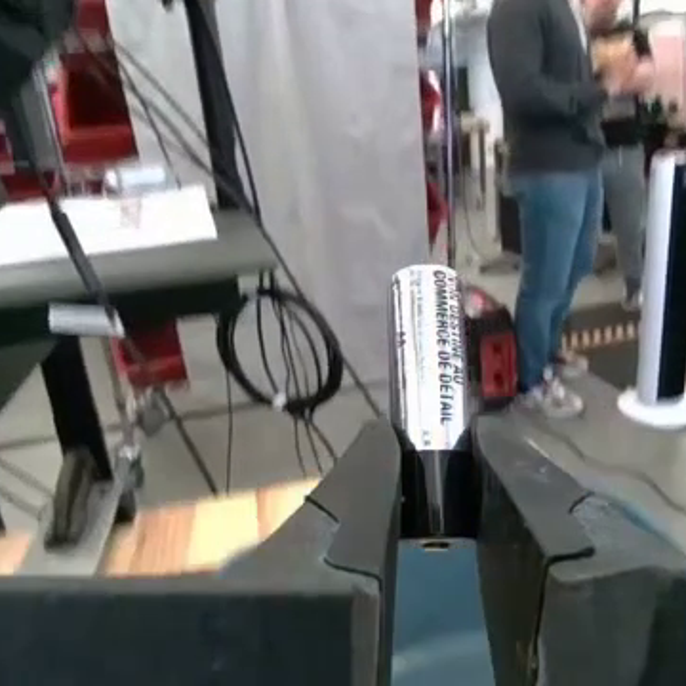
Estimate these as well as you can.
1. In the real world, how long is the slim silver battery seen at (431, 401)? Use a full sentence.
From one end to the other, the slim silver battery seen at (431, 401) is roughly 50 millimeters.
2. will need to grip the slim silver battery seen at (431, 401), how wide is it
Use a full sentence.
The physical width of the slim silver battery seen at (431, 401) comes out to 13 millimeters.
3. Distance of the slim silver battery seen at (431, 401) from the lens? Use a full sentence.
The camera sees the slim silver battery seen at (431, 401) at a depth of 107 millimeters.
